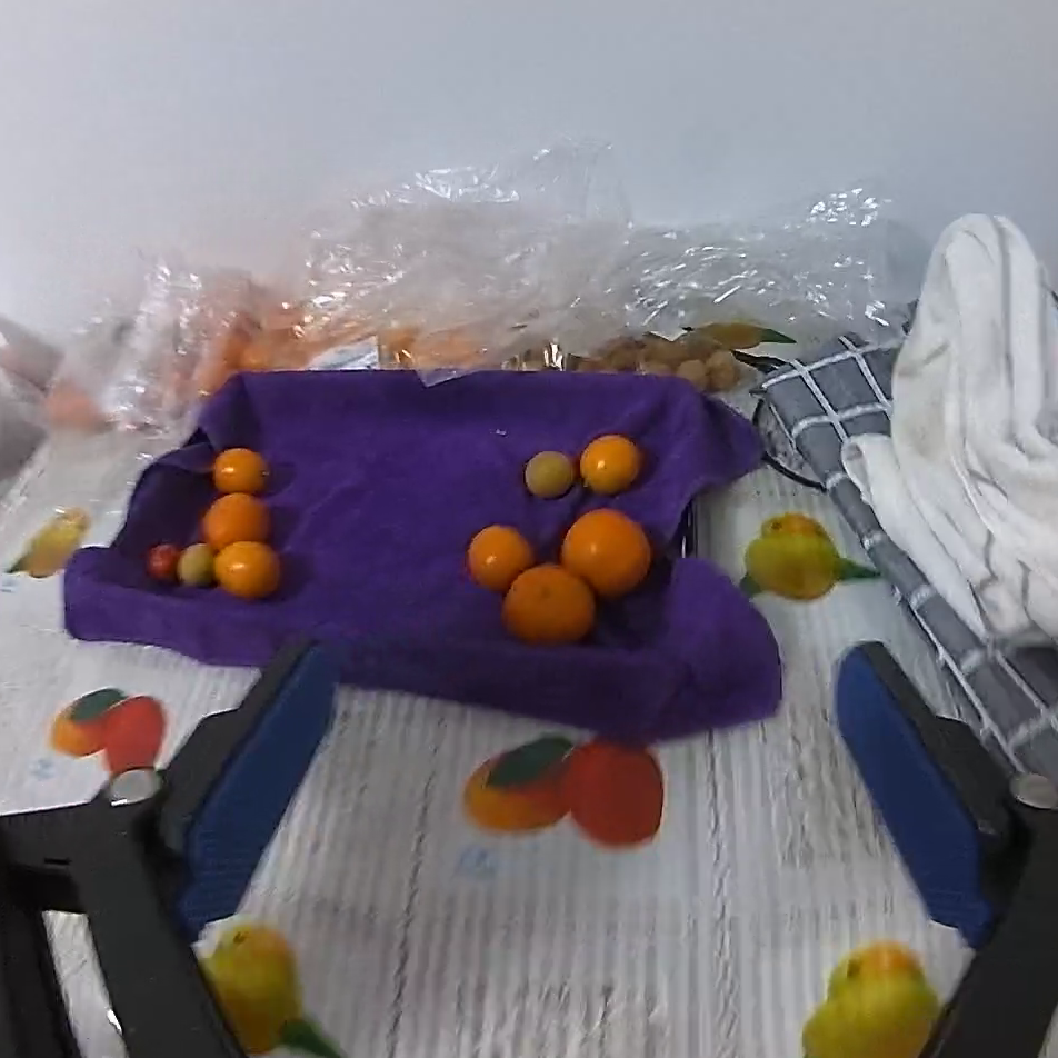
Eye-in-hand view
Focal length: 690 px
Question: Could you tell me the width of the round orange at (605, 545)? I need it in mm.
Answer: approx. 41 millimetres

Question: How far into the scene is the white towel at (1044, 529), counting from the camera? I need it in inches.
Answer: approx. 10.4 inches

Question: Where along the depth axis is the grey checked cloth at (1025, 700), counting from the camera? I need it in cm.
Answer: approx. 24.4 centimetres

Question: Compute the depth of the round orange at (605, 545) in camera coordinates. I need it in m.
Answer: approx. 0.315 metres

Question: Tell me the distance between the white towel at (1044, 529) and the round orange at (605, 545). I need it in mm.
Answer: approx. 209 millimetres

